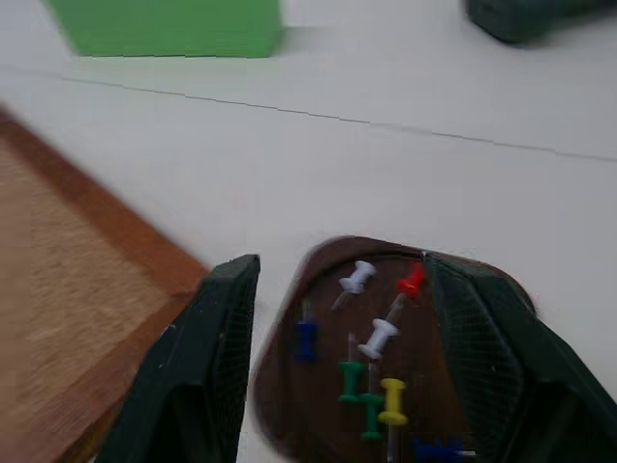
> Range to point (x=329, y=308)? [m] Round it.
About 0.15 meters.
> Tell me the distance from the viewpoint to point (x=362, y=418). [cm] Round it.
About 13 centimeters.
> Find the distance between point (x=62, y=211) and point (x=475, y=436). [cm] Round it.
About 21 centimeters.
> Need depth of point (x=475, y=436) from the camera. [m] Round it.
About 0.07 meters.
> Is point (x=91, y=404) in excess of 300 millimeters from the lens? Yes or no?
No.
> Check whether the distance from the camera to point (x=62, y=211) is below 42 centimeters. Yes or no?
Yes.
